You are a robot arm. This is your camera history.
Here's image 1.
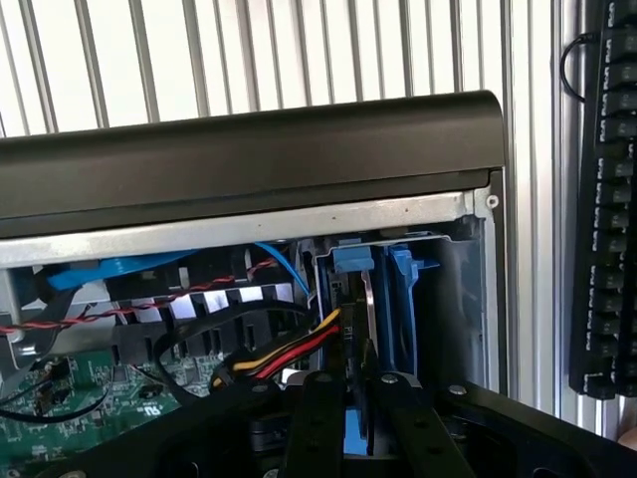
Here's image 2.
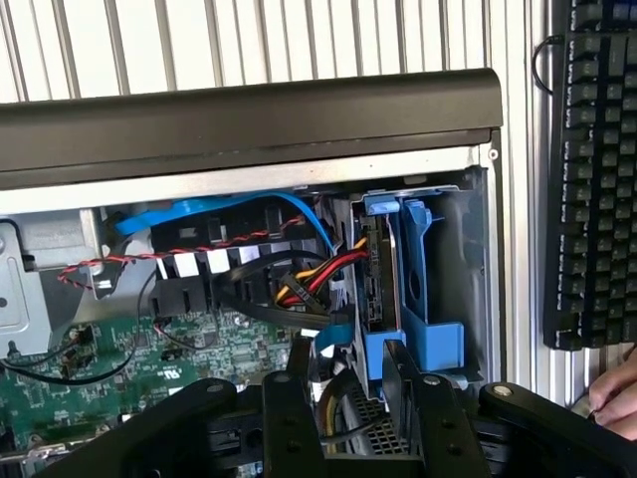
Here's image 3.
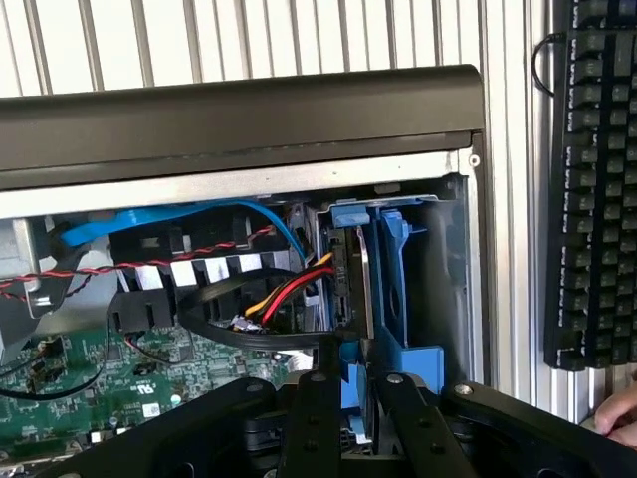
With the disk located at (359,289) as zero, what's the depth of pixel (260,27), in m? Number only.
0.123
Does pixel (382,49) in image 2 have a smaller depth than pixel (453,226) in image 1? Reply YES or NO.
NO
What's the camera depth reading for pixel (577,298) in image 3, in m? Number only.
0.335
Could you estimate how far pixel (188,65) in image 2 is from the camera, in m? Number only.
0.333
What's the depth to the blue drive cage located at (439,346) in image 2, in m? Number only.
0.219
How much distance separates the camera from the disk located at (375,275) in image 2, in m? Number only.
0.211
